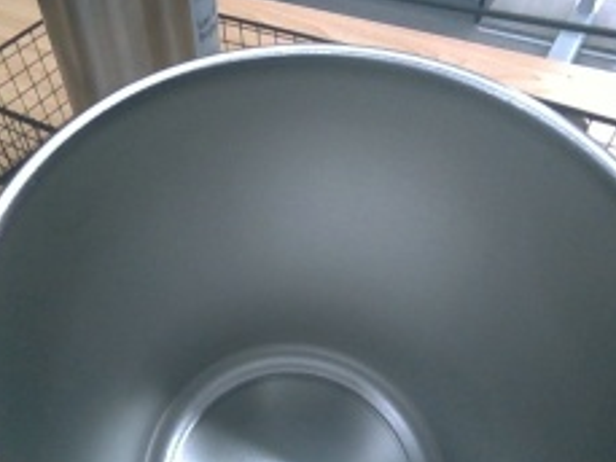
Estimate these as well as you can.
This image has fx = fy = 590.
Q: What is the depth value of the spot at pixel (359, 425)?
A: About 4 in
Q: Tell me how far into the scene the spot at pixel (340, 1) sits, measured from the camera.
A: About 76 in
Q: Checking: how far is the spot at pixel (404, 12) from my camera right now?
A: About 74 in
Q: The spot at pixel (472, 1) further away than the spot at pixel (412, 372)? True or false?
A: True
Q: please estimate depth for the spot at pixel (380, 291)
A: About 4 in
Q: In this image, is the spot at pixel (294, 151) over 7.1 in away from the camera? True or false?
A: False
